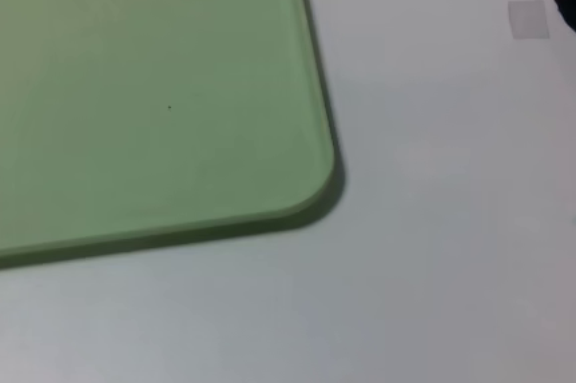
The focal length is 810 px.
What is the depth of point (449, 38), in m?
0.467
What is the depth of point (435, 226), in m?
0.405
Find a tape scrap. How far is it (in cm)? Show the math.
Location: (528, 19)
Edges: (510, 20), (547, 18)
Size in pixels = sqrt((547 - 510)^2 + (20 - 18)^2) = 37 px
Physical size: about 2.0 cm
Distance = focal length * physical size / size in pixels = 810 * 2.0 / 37 = 43.8 cm
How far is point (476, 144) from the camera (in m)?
0.427
